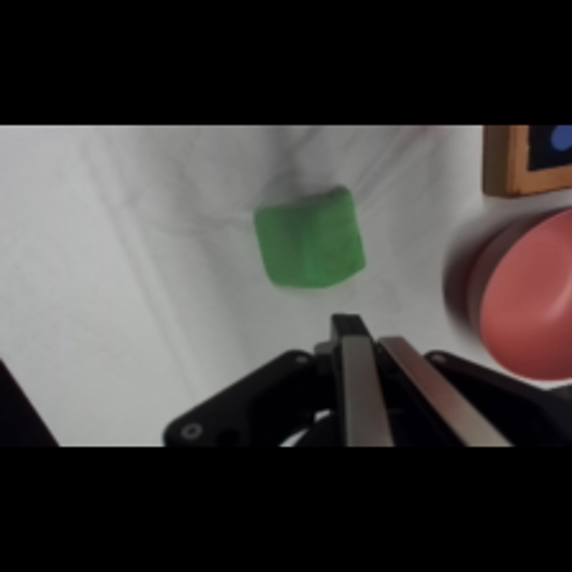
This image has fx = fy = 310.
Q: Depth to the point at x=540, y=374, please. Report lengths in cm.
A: 31.6
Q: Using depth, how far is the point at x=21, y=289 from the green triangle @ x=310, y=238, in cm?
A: 30.9
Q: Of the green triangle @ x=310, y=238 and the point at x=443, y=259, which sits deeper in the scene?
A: point at x=443, y=259
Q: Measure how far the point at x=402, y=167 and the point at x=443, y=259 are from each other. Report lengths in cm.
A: 10.8
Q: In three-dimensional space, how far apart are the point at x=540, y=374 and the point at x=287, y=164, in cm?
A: 33.2
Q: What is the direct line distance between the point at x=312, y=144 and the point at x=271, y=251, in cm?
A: 10.8
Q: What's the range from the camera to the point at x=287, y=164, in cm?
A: 29.6
